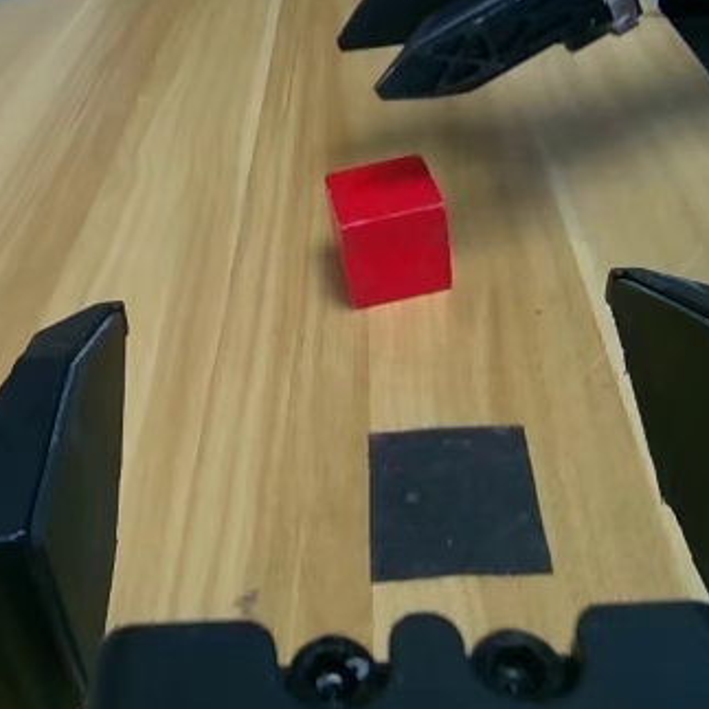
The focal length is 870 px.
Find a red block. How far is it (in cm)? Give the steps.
Pixel: (387, 205)
Endpoints: (377, 162), (407, 298)
Apparent span = sqrt((407 - 377)**2 + (298 - 162)**2) = 139 px
Physical span ~ 5.5 cm
Depth = focal length * physical span / apparent span = 870 * 5.5 / 139 = 34.4 cm
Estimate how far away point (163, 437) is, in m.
0.294
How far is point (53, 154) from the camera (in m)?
0.468
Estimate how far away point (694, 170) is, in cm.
36.3
